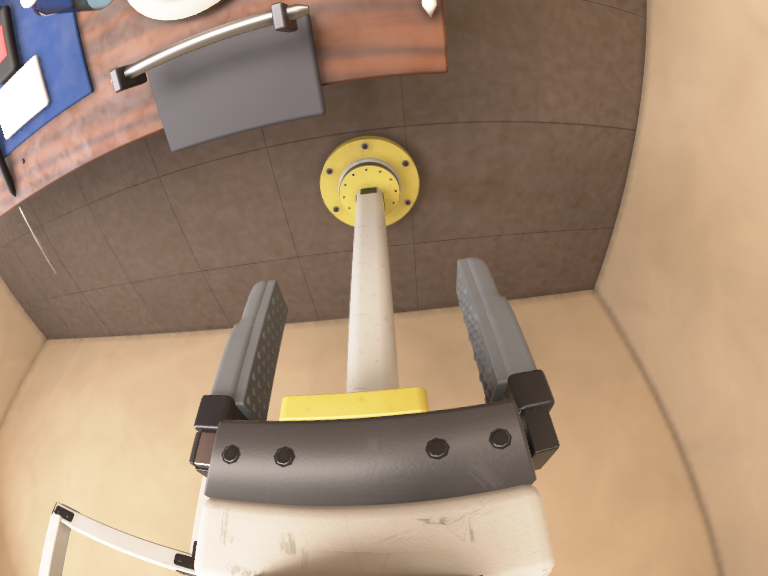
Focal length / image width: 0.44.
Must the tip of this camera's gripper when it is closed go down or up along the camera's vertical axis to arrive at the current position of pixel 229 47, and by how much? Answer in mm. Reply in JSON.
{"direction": "up", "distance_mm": 274}

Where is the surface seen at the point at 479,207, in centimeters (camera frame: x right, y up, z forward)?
(38.5, 32.5, 129.5)

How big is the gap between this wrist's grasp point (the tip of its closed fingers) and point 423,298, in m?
1.493

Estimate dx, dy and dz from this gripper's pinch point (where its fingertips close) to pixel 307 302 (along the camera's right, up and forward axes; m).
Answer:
(-0.363, -0.071, 1.467)

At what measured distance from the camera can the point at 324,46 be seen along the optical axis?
0.310 m

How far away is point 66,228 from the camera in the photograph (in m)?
1.198

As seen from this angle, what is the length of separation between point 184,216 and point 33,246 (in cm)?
126.5

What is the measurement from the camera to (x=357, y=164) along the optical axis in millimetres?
1086

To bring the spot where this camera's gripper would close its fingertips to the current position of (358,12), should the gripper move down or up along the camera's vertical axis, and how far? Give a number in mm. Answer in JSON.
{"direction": "up", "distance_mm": 304}

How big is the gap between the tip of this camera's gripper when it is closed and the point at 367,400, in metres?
0.233

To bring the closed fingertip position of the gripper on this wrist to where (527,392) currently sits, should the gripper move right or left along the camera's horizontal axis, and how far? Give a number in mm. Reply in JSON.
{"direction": "right", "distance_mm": 42}

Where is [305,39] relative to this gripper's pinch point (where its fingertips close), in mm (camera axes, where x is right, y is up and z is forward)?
(-80, 273, 164)

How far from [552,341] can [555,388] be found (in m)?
0.258

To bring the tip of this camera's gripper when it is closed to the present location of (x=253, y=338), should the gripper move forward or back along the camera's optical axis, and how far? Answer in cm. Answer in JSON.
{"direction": "back", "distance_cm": 2.7}

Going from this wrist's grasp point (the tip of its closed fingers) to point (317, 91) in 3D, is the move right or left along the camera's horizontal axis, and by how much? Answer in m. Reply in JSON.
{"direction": "left", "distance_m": 0.070}

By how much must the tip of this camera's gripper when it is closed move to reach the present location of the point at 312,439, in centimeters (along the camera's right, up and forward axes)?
(-0.9, -3.3, -6.5)

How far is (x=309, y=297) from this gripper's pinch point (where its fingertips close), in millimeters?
1488

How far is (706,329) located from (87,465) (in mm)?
2738

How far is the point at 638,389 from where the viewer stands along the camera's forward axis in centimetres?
113.0

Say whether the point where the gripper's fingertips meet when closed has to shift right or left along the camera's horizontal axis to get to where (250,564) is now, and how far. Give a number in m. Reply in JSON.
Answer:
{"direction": "left", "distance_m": 0.018}
